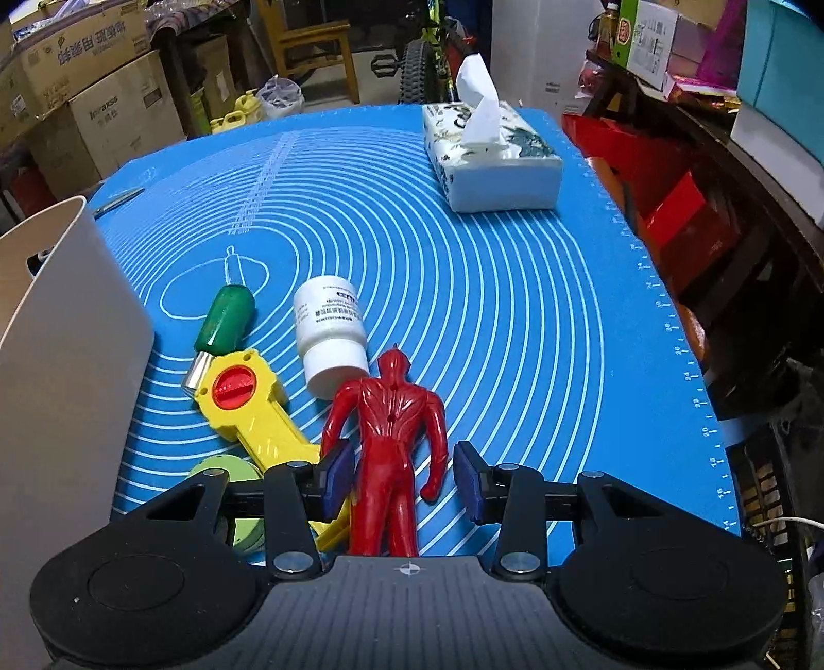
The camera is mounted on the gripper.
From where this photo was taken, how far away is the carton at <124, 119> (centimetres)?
Approximately 65.5 centimetres
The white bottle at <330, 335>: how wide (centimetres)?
Approximately 3.7 centimetres
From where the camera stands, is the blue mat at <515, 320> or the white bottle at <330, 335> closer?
The white bottle
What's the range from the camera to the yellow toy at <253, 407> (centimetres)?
Approximately 18.1 centimetres
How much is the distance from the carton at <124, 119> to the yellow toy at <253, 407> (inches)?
Approximately 42.3 inches
